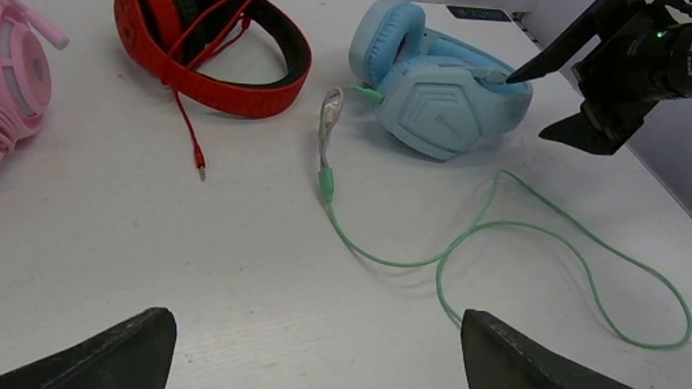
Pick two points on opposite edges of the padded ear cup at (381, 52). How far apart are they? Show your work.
Physical size ≈ 8.6 cm
Endpoints: (367, 82), (407, 1)
Size in pixels = √((407 − 367)² + (82 − 1)²) = 90 px
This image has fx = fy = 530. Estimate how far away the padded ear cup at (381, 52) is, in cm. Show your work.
Distance = focal length × physical size ÷ size in pixels = 530 × 8.6 ÷ 90 = 50.6 cm
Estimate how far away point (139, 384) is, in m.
0.126
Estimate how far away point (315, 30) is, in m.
0.641
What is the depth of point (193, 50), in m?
0.482
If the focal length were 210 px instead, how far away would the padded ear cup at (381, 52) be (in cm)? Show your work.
Distance = focal length × physical size ÷ size in pixels = 210 × 8.6 ÷ 90 = 20.1 cm
